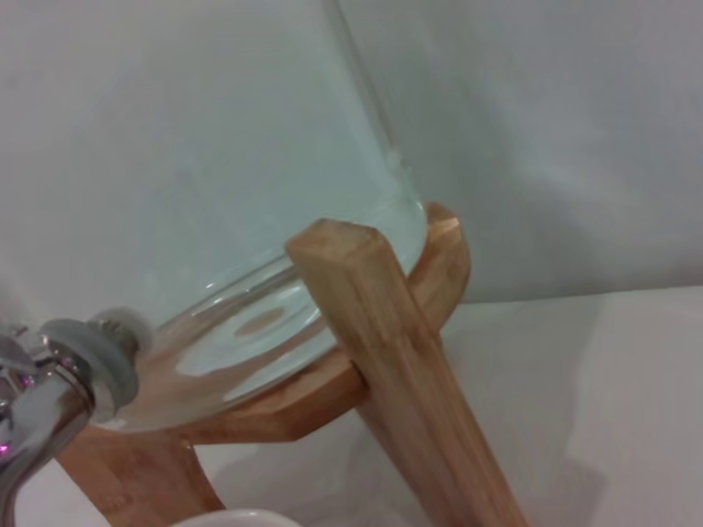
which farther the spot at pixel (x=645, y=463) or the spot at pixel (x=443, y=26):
The spot at pixel (x=443, y=26).
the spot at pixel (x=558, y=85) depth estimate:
0.319 metres.
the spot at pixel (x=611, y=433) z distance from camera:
0.276 metres.
